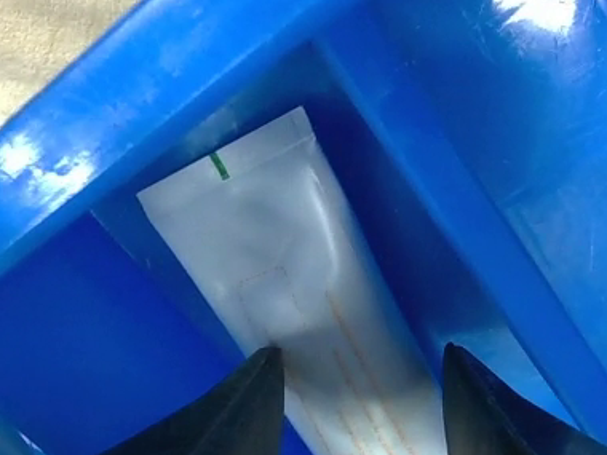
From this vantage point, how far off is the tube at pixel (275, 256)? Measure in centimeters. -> approximately 13.3 cm
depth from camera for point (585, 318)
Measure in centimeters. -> approximately 15.0 cm
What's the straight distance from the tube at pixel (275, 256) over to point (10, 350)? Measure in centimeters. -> approximately 5.6 cm
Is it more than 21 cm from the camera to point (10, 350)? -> no
